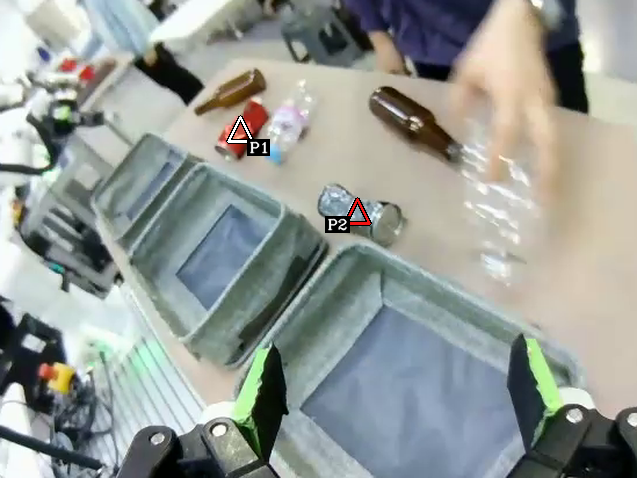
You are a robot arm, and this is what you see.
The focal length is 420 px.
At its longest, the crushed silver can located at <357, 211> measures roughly 114 mm.
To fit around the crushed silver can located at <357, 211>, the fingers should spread 41 mm.
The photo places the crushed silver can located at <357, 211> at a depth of 508 mm.
